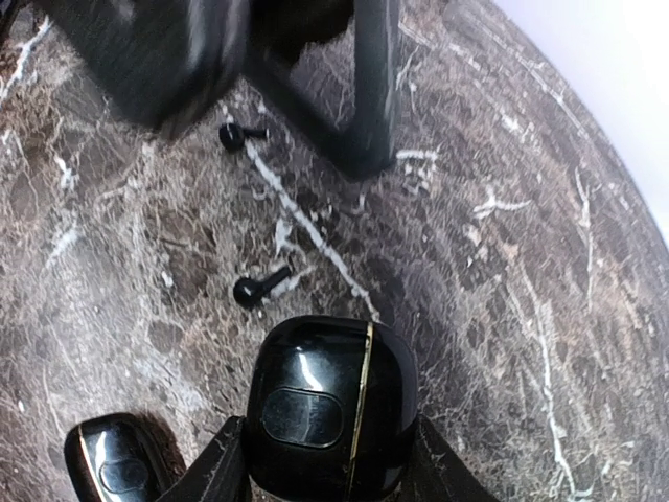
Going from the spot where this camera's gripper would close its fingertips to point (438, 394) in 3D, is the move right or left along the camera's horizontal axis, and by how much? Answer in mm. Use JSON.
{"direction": "right", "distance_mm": 63}

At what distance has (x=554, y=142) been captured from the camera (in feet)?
1.06

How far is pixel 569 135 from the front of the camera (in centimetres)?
34.2

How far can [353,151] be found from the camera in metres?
0.09

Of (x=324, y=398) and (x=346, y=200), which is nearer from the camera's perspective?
(x=324, y=398)

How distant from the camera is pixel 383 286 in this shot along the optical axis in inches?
7.82

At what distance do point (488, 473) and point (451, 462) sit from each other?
0.481 ft

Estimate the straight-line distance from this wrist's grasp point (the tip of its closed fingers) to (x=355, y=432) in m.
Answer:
0.02

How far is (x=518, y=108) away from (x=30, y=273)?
0.44 meters

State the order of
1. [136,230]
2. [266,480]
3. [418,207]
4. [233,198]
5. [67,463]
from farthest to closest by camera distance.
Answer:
1. [418,207]
2. [233,198]
3. [136,230]
4. [67,463]
5. [266,480]

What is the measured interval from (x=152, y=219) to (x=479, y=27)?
0.47m

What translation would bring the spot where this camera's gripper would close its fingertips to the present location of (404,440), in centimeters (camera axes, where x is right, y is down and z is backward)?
(1.9, -0.5, 1.5)

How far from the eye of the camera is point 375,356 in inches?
3.29

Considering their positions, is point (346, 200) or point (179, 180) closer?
point (179, 180)

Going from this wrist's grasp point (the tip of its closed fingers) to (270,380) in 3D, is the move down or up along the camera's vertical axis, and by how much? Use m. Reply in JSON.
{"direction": "up", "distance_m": 0.021}

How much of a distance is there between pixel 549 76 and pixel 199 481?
0.57 m

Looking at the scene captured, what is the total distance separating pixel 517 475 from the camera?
0.17 m

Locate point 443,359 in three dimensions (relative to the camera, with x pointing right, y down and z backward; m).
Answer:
(0.068, 0.061, -0.190)

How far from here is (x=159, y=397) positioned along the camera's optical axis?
0.477 feet

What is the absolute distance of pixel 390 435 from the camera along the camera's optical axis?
7.8cm

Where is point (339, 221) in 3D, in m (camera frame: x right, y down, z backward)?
(0.009, -0.018, -0.208)

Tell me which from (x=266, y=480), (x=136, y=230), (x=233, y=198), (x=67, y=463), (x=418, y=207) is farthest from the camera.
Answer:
(x=418, y=207)

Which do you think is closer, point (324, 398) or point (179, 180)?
point (324, 398)

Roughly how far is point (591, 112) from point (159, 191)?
56.7cm

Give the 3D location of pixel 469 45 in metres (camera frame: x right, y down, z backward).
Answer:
(0.175, -0.248, -0.359)

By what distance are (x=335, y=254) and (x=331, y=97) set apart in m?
0.13

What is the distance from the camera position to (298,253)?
0.19 metres
